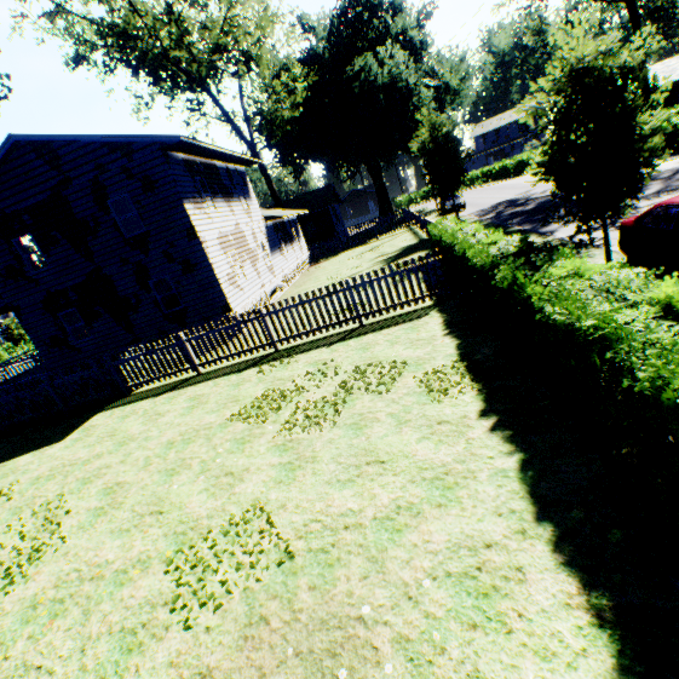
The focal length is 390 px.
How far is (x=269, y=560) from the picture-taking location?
487cm

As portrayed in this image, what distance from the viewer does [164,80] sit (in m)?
35.1

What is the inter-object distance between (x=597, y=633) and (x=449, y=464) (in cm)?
253

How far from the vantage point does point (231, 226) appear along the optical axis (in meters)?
20.4

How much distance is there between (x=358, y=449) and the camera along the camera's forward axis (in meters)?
6.46

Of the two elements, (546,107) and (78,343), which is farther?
(78,343)

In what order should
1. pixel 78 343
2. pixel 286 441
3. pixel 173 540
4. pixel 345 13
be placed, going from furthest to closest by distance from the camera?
1. pixel 345 13
2. pixel 78 343
3. pixel 286 441
4. pixel 173 540

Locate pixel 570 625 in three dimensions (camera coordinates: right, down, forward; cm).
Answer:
(193, 239, 309)

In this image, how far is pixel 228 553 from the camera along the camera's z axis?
5241 mm

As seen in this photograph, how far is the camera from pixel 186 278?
57.1 feet

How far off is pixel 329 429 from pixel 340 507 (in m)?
2.21

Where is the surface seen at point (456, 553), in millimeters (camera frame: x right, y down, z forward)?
(1267, 2314, 4053)

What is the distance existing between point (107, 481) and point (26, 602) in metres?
3.01

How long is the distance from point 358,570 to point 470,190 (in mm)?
64025

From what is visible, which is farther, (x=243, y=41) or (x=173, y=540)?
(x=243, y=41)

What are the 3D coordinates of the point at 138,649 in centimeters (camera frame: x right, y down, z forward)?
(-227, 352, 432)

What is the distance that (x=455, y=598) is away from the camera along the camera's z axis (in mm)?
3622

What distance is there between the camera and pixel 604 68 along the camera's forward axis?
793 centimetres

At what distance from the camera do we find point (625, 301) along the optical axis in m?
4.51

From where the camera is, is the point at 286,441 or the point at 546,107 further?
the point at 546,107

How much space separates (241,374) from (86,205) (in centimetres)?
1085

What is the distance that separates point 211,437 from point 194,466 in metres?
1.07

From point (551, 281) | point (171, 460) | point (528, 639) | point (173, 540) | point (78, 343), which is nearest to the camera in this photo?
point (528, 639)
